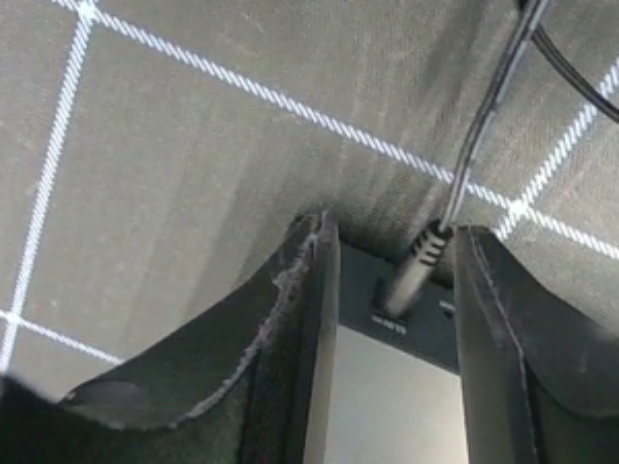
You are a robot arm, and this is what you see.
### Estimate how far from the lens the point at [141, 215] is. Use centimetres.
20.9

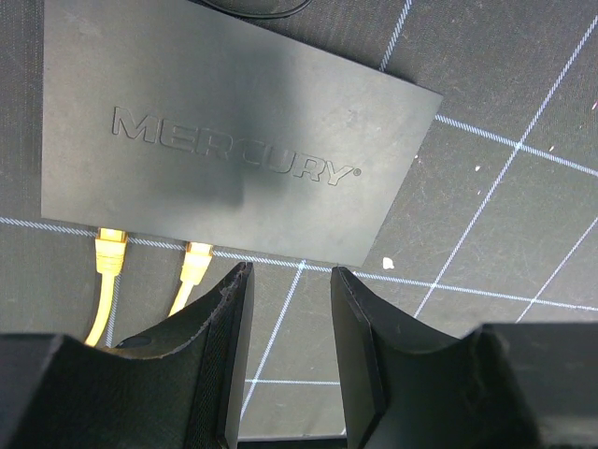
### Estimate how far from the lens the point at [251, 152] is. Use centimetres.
16.1

